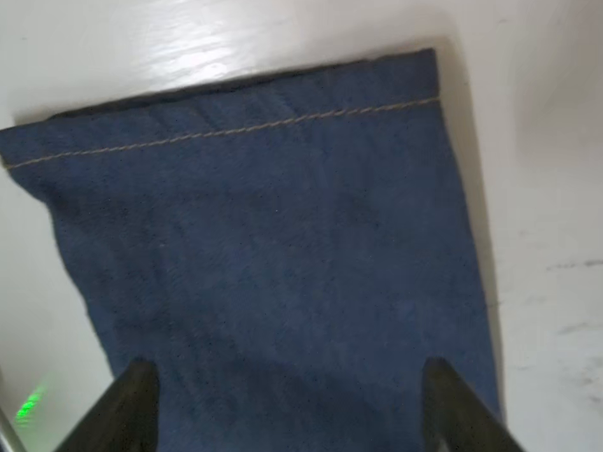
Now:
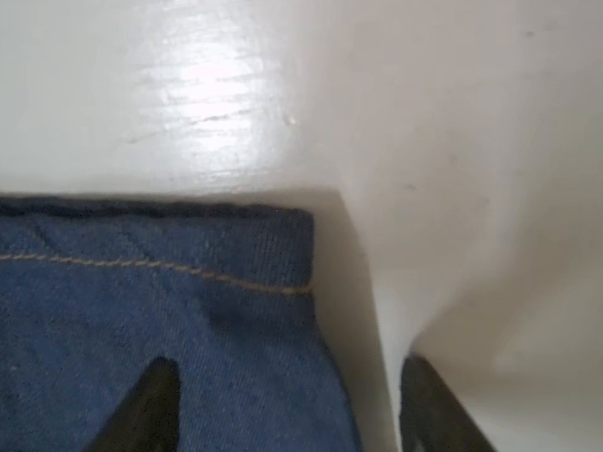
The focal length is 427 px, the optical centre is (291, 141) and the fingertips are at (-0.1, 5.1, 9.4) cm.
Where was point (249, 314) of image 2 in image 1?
[383, 143]
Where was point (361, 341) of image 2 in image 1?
[468, 152]
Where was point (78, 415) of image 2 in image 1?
[218, 278]
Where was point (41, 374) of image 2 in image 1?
[186, 247]
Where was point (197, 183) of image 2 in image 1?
[329, 50]
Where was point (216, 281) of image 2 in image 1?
[359, 115]
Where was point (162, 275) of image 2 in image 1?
[306, 127]
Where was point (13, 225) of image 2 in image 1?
[176, 108]
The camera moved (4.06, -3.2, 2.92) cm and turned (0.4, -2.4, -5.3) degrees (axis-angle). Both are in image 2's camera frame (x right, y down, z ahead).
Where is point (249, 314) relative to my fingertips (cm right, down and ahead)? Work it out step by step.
Match in image 1: (383, 143)
Lens distortion: small
With the camera's turn undone = (383, 143) rotated by (-0.4, 2.4, 5.3) degrees = (401, 155)
Disparity in y = 155 − 314 = -159 px
Pixels from centre = 155 − 141 = 14 px
Depth = (focal length × move down − pixels from centre × move ahead) / disparity = (427 × (-3.2) − 14 × 2.92) / (-159) = (-1366.4 − 40.88) / (-159) = -1407.28 / (-159) = 8.9 cm
Right of the camera ≈ -0.9 cm
Down from the camera ≈ 3.4 cm
From the fingertips = (right, down, depth) − fingertips = (-0.9, 3.4, 8.9) − (-0.1, 5.1, 9.4) = (-0.8, -1.7, -0.5) cm
Would the fingertips close on that exact spot? maybe
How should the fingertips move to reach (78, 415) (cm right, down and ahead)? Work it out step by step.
Match in image 1: (218, 278)
Lens distortion: small
With the camera's turn undone = (218, 278) rotated by (-0.4, 2.4, 5.3) degrees = (224, 274)
Disparity in x = 224 − 78 = 146 px
Pixels from centre = 224 − 291 = -67 px
Depth = (focal length × move right − pixels from centre × move ahead) / disparity = (427 × 4.06 − (-67) × 2.92) / 146 = (1733.62 − (-195.64)) / 146 = 1929.26 / 146 = 13.2 cm
Right of the camera ≈ -6.6 cm
Down from the camera ≈ 8.0 cm
From the fingertips = (right, down, depth) − fingertips = (-6.6, 8.0, 13.2) − (-0.1, 5.1, 9.4) = (-6.5, 2.9, 3.8) cm
Would the fingertips close on that exact spot? no
